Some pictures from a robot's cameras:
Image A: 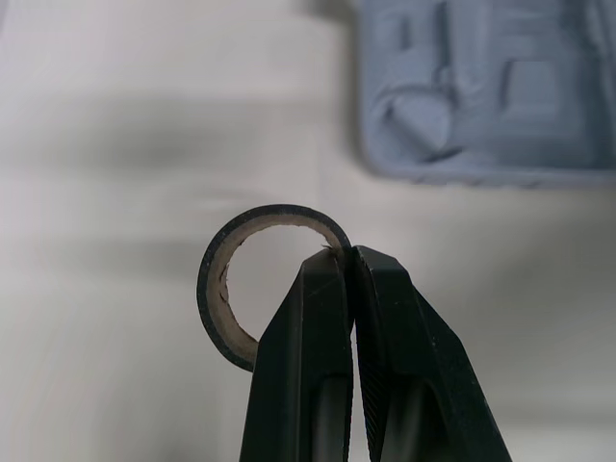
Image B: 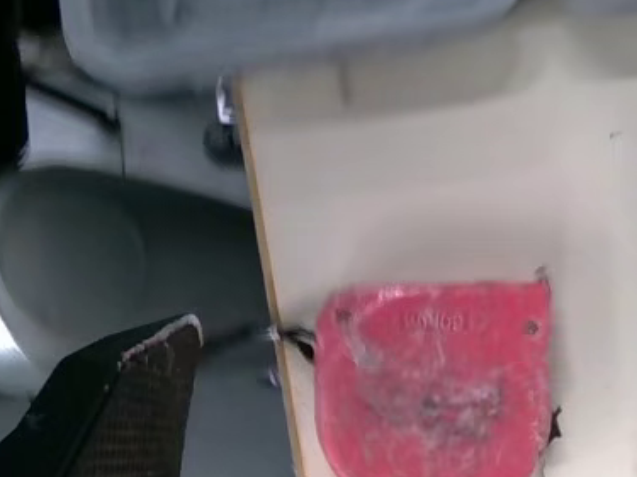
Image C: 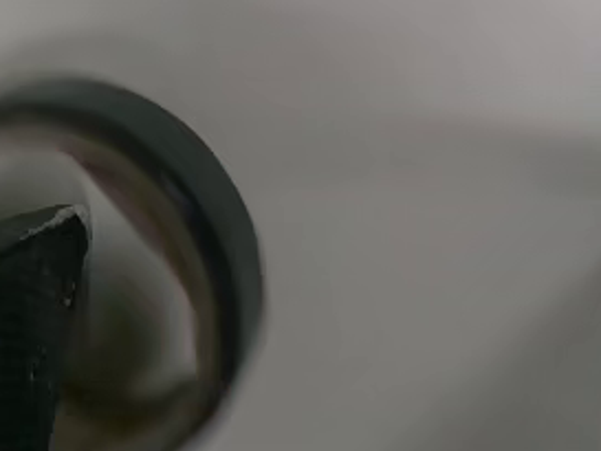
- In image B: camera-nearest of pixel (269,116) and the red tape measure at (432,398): The red tape measure at (432,398)
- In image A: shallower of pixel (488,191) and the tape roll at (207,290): The tape roll at (207,290)
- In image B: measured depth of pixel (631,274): 16.8 centimetres
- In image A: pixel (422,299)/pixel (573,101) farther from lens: Pixel (573,101)
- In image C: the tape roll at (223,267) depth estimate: 10.5 centimetres
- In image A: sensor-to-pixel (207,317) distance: 8.8 centimetres
